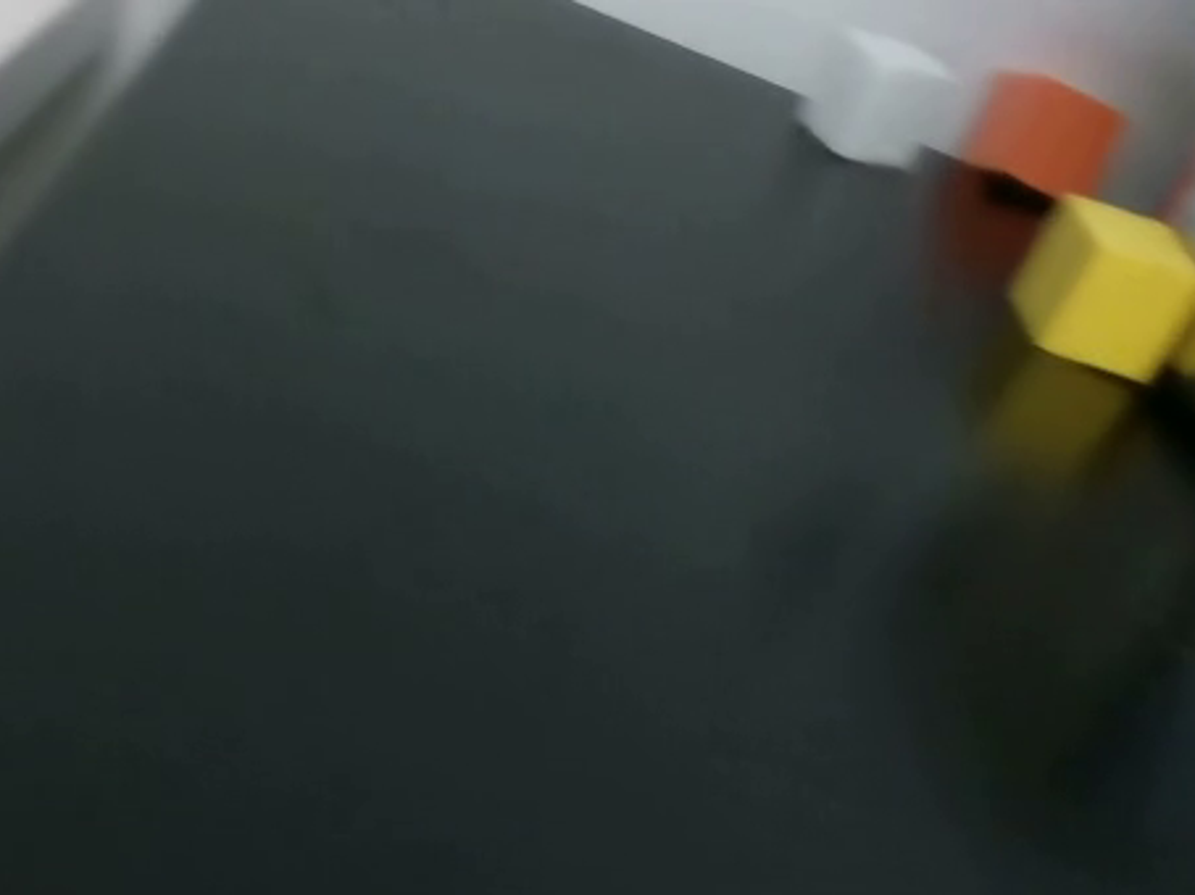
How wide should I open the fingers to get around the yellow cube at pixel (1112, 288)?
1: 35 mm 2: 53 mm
2: 53 mm
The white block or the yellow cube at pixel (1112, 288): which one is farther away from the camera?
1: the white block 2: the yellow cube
1: the white block
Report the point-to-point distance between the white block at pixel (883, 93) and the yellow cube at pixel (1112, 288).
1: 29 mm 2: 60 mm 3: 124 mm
3: 124 mm
